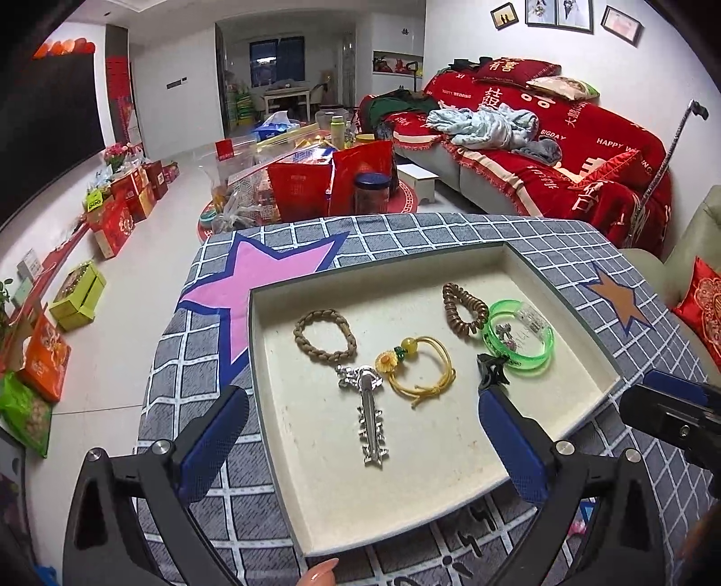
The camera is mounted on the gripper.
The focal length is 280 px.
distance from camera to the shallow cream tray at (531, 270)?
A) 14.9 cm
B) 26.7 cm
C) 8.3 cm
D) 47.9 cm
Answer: B)
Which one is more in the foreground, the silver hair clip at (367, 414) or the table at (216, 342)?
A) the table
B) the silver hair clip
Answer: B)
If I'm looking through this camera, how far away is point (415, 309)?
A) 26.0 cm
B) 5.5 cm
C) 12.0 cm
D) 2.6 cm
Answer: A)
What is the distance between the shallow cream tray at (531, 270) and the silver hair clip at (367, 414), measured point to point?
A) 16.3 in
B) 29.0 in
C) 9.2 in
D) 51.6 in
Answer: C)
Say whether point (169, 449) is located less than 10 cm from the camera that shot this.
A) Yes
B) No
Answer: A)
